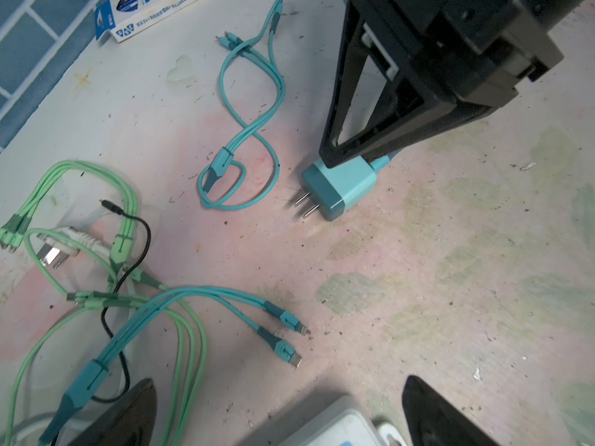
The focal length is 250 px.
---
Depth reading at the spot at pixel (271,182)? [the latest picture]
Roughly 23.1 cm
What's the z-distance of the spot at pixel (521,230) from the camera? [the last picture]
Roughly 19.5 cm
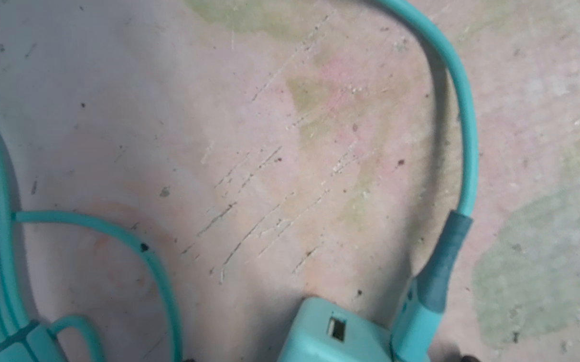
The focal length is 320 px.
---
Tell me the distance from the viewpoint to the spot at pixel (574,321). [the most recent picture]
Roughly 8.1 cm
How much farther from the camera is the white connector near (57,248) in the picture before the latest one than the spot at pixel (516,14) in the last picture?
13.4 cm
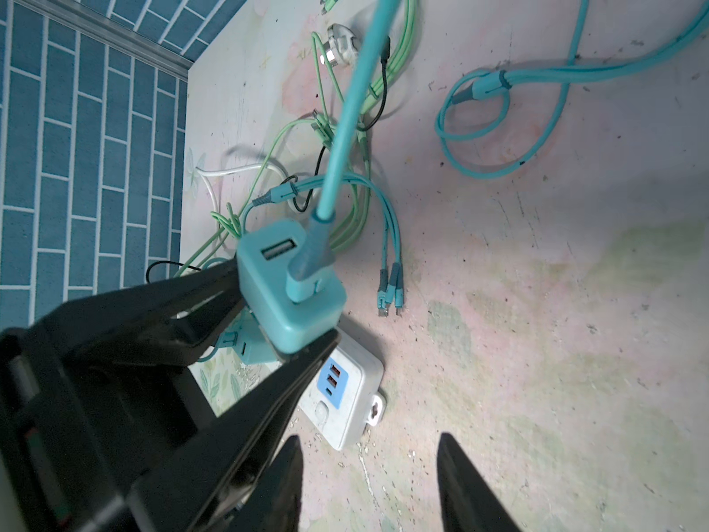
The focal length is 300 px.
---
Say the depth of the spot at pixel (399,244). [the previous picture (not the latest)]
Roughly 9.1 cm
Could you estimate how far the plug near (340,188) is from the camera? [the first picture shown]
Roughly 17.9 cm
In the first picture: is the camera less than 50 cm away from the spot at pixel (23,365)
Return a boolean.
True
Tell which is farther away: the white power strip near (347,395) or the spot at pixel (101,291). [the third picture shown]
The spot at pixel (101,291)
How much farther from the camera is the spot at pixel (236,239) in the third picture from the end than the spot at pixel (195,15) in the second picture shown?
11.9 cm
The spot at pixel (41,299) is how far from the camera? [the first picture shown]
Roughly 22.5 cm
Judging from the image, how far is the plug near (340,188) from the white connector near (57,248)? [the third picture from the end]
Roughly 25.6 cm
